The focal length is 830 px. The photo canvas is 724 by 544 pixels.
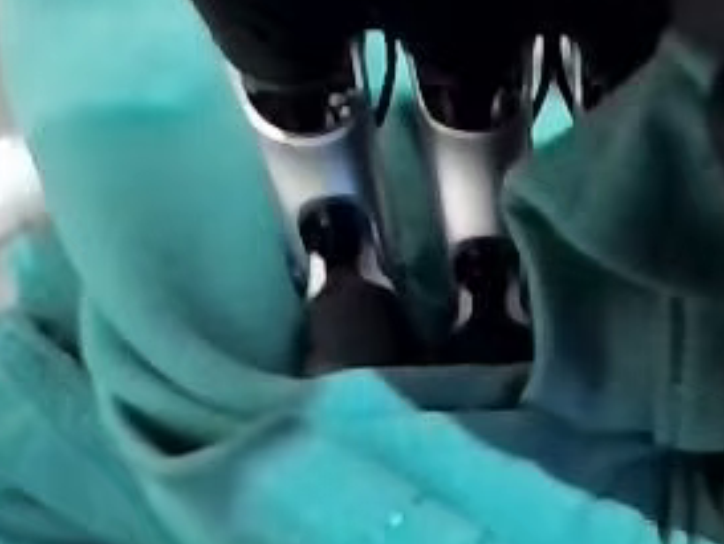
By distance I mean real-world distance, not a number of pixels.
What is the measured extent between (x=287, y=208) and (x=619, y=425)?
0.160 feet

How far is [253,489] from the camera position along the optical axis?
0.093m

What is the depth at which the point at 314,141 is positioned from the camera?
0.107 metres

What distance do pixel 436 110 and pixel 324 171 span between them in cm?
1.7

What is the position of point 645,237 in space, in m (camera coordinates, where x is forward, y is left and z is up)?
(0.080, -0.028, 0.004)

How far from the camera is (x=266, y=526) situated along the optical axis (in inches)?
3.67

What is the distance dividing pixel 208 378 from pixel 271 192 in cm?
3.1

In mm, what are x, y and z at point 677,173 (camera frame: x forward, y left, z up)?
(79, -30, 10)

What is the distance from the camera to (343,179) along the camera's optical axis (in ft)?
0.354

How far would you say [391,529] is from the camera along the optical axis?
90mm

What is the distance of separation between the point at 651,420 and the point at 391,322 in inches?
1.46

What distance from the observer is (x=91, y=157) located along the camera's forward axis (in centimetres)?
13.5

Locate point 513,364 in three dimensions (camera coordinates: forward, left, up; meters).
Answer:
(0.095, -0.017, -0.011)

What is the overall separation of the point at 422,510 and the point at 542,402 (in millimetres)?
18

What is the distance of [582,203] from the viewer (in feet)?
0.269

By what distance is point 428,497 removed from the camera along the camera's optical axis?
0.297 feet

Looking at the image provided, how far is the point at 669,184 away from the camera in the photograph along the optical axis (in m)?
0.079
